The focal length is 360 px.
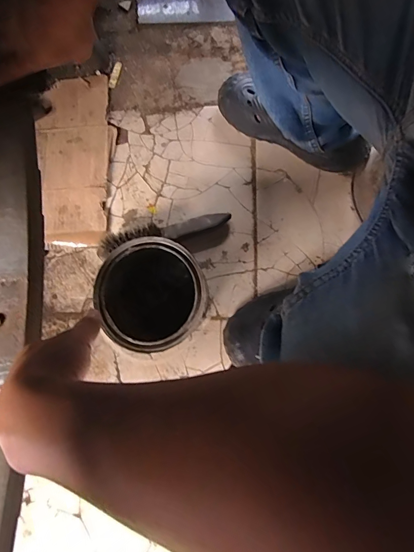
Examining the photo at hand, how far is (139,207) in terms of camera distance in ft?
2.131

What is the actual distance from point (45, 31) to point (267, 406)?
0.370m

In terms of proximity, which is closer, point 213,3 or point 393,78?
point 393,78

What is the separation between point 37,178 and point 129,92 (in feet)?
1.214

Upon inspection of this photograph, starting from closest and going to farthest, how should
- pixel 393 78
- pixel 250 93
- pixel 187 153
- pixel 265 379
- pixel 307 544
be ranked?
pixel 307 544 → pixel 265 379 → pixel 393 78 → pixel 250 93 → pixel 187 153

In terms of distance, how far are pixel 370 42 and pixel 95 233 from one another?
1.648ft

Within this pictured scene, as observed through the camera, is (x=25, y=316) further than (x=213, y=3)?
No

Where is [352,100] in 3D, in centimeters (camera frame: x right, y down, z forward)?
(16.8, -20.4, 39.2)

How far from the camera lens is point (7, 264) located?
0.389 metres

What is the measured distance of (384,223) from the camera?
0.311 meters

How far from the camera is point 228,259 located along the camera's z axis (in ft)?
2.084

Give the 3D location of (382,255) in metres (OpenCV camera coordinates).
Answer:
(0.131, -0.018, 0.275)

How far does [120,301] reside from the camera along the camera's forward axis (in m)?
0.609

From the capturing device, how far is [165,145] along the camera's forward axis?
0.662 meters

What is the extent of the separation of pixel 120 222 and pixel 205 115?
263 millimetres

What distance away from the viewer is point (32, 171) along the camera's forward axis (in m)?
0.403

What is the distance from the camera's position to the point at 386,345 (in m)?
0.217

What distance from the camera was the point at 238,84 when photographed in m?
0.597

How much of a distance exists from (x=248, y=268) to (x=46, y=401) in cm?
46.0

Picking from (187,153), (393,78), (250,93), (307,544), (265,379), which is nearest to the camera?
(307,544)

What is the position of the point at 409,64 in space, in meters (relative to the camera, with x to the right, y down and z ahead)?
(0.197, -0.207, 0.328)

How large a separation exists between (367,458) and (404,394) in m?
0.031

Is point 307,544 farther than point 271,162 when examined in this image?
No
